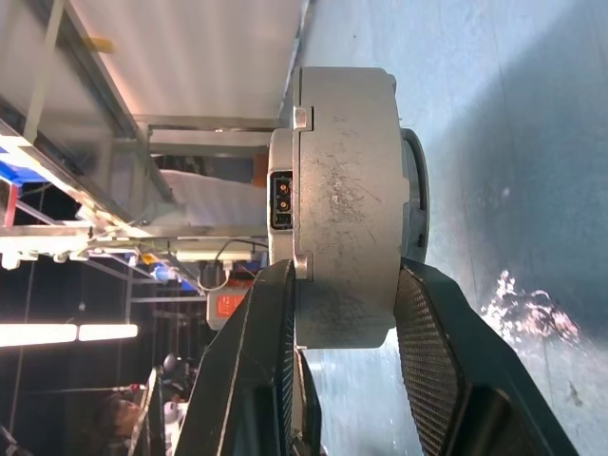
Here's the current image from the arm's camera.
<question>Wider than 11 cm? I mean the copper-wound grey motor housing seen at x=349, y=190. True or false?</question>
<answer>False.</answer>
<question>From end to end, how long is the copper-wound grey motor housing seen at x=349, y=190 in cm?</question>
<answer>7.7 cm.</answer>
<question>For this image, determine the depth of the copper-wound grey motor housing seen at x=349, y=190. Measure in cm.</question>
<answer>9.2 cm.</answer>
